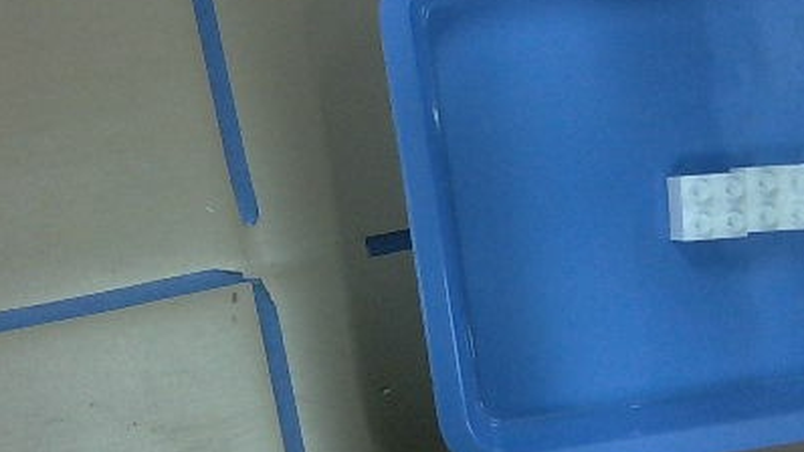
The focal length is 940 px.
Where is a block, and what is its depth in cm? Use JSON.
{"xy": [708, 202], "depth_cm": 45.9}
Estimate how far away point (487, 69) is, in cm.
47.3
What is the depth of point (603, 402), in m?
0.483
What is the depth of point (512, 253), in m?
0.478
